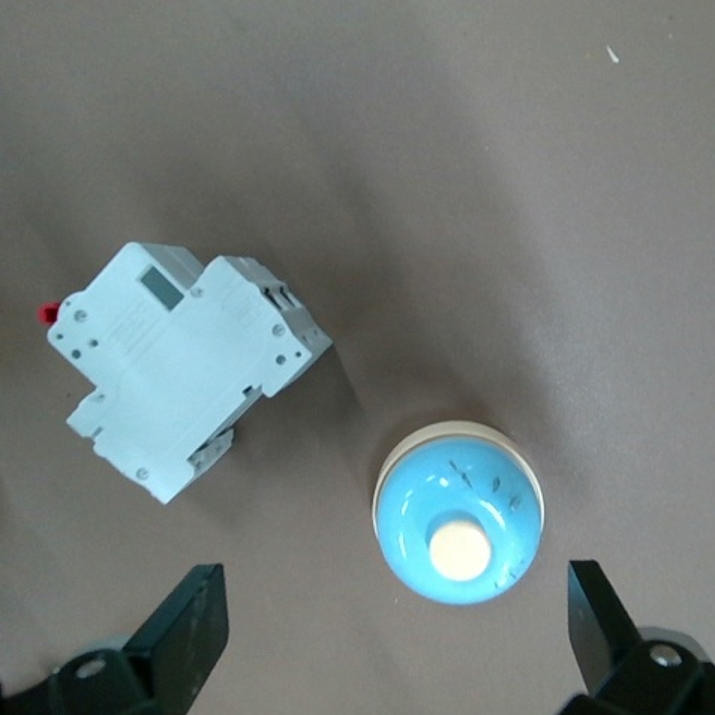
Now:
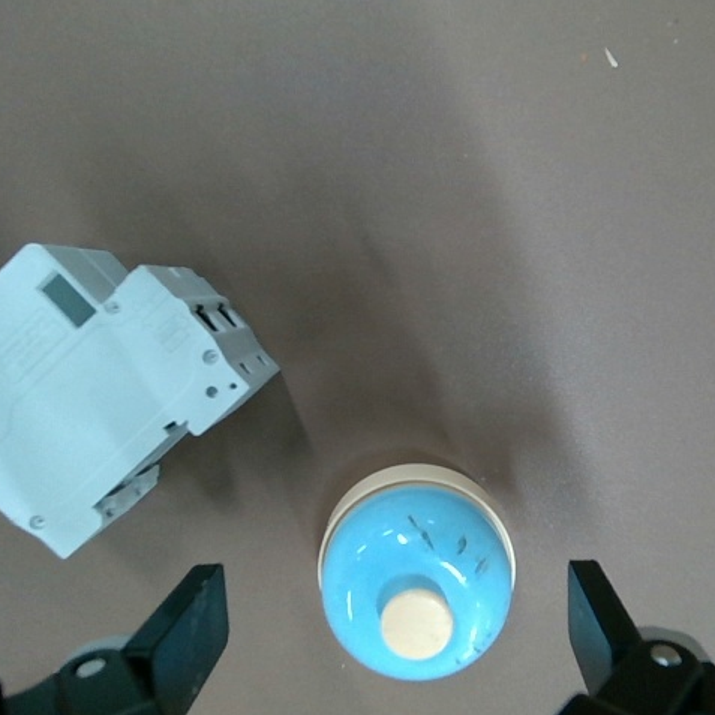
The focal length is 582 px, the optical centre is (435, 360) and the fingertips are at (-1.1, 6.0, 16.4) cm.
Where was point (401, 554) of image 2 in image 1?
[444, 494]
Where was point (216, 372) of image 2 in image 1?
[284, 343]
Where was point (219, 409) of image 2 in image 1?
[287, 374]
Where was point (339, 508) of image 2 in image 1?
[389, 461]
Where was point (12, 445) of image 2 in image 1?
[120, 410]
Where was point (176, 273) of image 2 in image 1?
[244, 262]
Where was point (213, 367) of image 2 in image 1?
[281, 339]
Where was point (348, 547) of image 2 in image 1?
[398, 492]
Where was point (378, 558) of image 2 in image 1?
[424, 498]
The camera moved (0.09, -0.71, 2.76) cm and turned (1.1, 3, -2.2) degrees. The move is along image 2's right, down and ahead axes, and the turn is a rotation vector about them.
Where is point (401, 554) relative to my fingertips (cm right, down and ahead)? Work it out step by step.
In image 1: (444, 494)
Lens distortion: small
Without the rotation = (444, 494) rotated by (-1.1, -3, 2.2) degrees = (408, 506)
Parallax in y = 506 - 554 = -48 px
Pixels from centre = 506 - 360 = 146 px
Depth = (focal length * move down - pixels from centre * move ahead) / parallax = (582 * (-0.71) - 146 * 2.76) / (-48) = (-413.22 - 402.96) / (-48) = -816.18 / (-48) = 17.0 cm
Right of the camera = (x - centre x) * depth / focal length = (401 - 435) * 17.0 / 582 = -1.0 cm
Down from the camera = (y - centre y) * depth / focal length = (554 - 360) * 17.0 / 582 = 5.7 cm
From the fingertips = (right, down, depth) - fingertips = (-1.0, 5.7, 17.0) - (-1.1, 6.0, 16.4) = (0.1, -0.3, 0.6) cm
Between the fingers? maybe
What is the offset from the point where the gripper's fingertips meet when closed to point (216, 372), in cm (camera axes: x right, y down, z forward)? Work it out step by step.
In image 1: (284, 343)
Lens distortion: small
Without the rotation = (284, 343) rotated by (-1.1, -3, 2.2) degrees = (252, 348)
Parallax in x = 252 - 216 = 36 px
Pixels from centre = 252 - 435 = -183 px
Depth = (focal length * move right - pixels from centre * move ahead) / parallax = (582 * 0.09 - (-183) * 2.76) / 36 = (52.38 - (-505.08)) / 36 = 557.46 / 36 = 15.5 cm
Right of the camera = (x - centre x) * depth / focal length = (216 - 435) * 15.5 / 582 = -5.8 cm
Down from the camera = (y - centre y) * depth / focal length = (372 - 360) * 15.5 / 582 = 0.3 cm
From the fingertips = (right, down, depth) - fingertips = (-5.8, 0.3, 15.5) - (-1.1, 6.0, 16.4) = (-4.7, -5.7, -0.9) cm
Between the fingers? no
